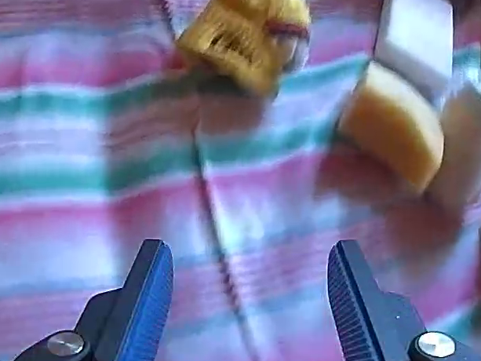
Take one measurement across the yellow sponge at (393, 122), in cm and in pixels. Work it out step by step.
True size ~ 5.6 cm
Endpoints: (354, 92), (441, 160)
Size in pixels = sqrt((441 - 354)**2 + (160 - 92)**2) = 110 px
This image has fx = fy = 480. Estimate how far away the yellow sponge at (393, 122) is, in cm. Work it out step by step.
Depth = focal length * true size / size in pixels = 480 * 5.6 / 110 = 24.4 cm
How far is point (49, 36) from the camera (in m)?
0.259
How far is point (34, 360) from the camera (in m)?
0.071
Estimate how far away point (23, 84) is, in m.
0.237
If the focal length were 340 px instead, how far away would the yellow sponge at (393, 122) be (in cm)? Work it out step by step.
Depth = focal length * true size / size in pixels = 340 * 5.6 / 110 = 17.3 cm
